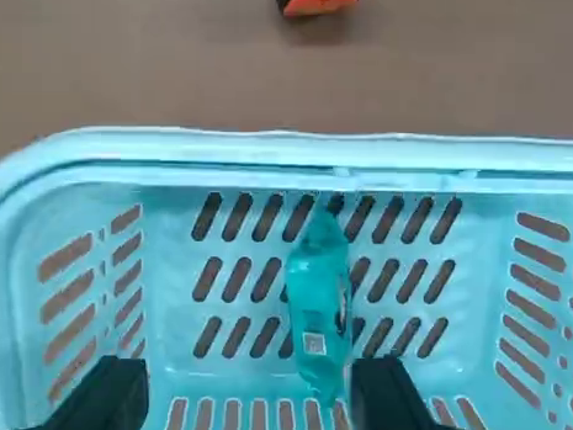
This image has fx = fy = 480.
Query: In terms of distance from the camera, does the point at column 137, row 335 exceed the light blue basket at column 253, row 148? Write 1 for yes and 0 for no.
Result: 1
Query: What's the depth to the teal-blue potato chips at column 318, row 300? Use a full sentence.
Result: The teal-blue potato chips at column 318, row 300 have a depth from the camera of 0.31 m.
Query: Now determine: the point at column 339, row 182 or the point at column 508, row 79, which is farther from the camera? Use a full sentence.
Result: Of the point at column 339, row 182 and the point at column 508, row 79, the one with the larger depth is the point at column 508, row 79.
Query: Looking at this photo, what's the depth of the point at column 372, row 49? Use a full sentence.
Result: The camera's distance to the point at column 372, row 49 comes out to 0.32 m.
Query: Find the real distance, not the image one, between the point at column 9, row 160 and the teal-blue potato chips at column 318, row 300. Use a full sentence.
Result: Between the point at column 9, row 160 and the teal-blue potato chips at column 318, row 300, the distance is 0.21 m.
Query: If you stretched a string from the point at column 52, row 163 straight to the light blue basket at column 253, row 148, how long would it be? Use a full sentence.
Result: As the crow flies, the point at column 52, row 163 to the light blue basket at column 253, row 148 is 0.07 m.
